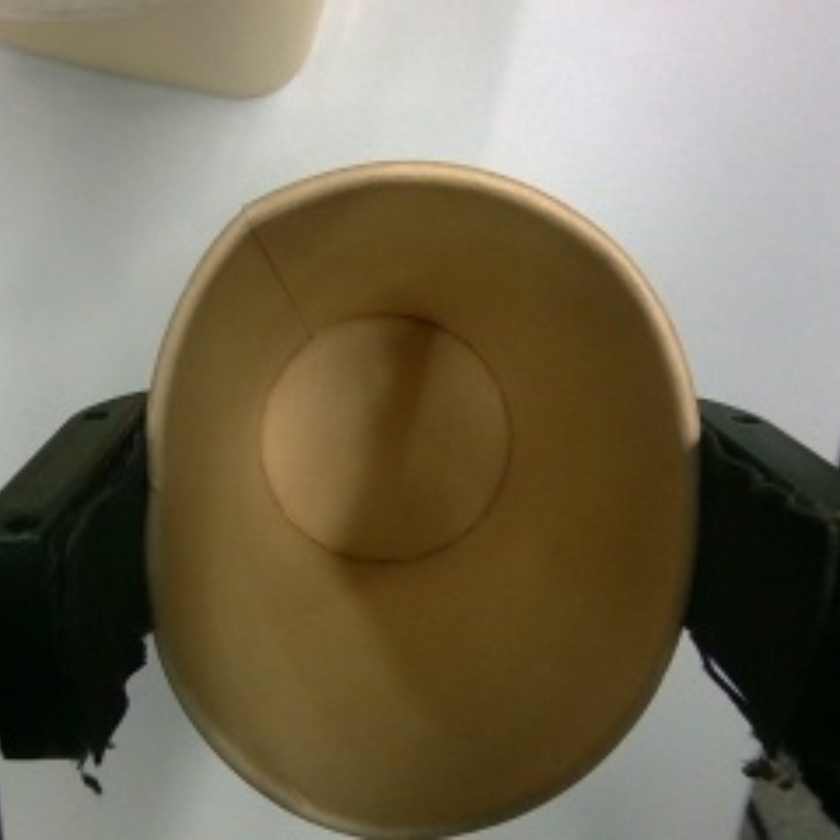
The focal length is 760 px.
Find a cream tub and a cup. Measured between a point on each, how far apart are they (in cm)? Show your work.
Cream tub: at (159, 40), depth: about 24.0 cm
Cup: at (421, 488), depth: about 16.2 cm
Gap across the image: about 15.4 cm
Depth gap = 24.0 - 16.2 = 7.8 cm
Total distance = sqrt(gap across the image^2 + depth gap^2) = sqrt(15.4^2 + 7.8^2) = 17.3 cm
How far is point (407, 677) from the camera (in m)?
0.118
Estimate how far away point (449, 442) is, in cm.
16.0
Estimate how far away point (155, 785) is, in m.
0.272
